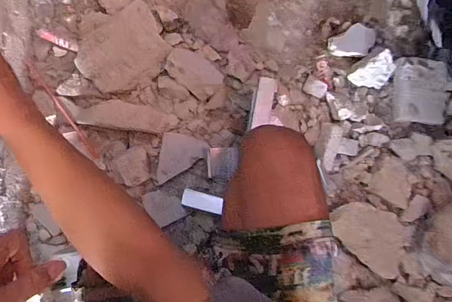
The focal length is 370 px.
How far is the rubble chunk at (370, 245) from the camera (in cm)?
76.1
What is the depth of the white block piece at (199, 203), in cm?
72.3
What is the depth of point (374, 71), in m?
0.804
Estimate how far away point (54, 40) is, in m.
0.819
